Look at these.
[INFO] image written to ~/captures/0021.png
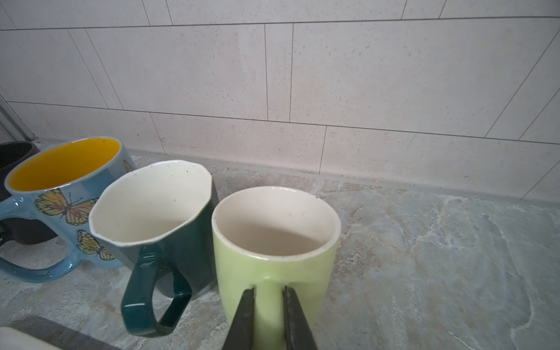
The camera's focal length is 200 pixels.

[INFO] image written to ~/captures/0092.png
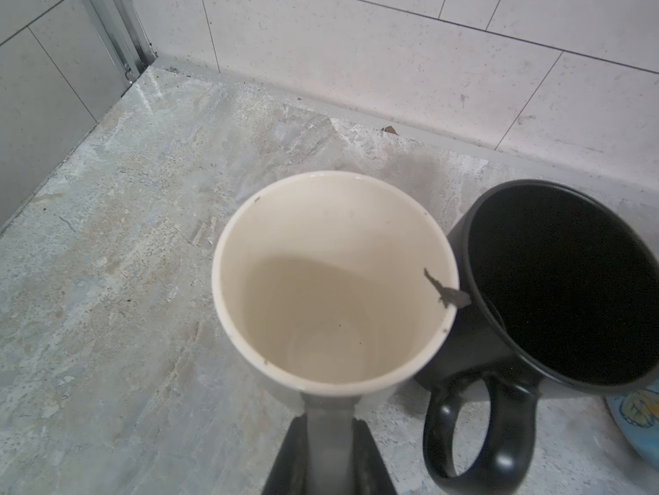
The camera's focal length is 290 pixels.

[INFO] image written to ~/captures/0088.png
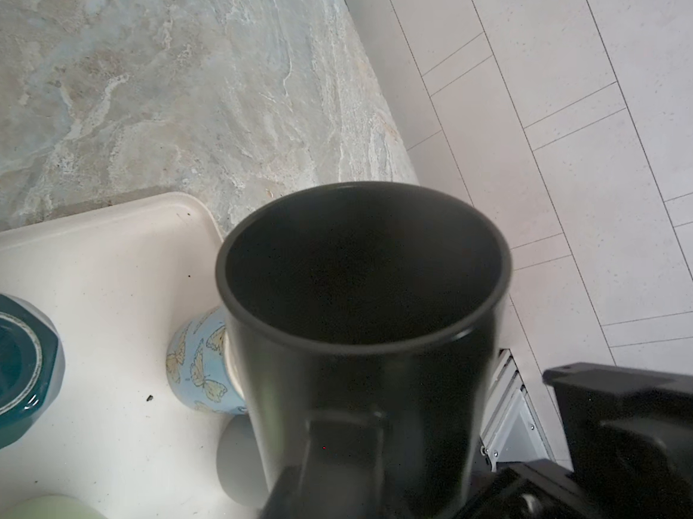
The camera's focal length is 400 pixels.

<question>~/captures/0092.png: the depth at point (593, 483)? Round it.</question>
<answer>approximately 16 cm</answer>
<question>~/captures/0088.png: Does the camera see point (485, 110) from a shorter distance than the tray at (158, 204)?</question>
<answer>no</answer>
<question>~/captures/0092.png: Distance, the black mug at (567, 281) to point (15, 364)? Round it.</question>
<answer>approximately 31 cm</answer>
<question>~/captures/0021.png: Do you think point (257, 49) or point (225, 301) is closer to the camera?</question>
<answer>point (225, 301)</answer>
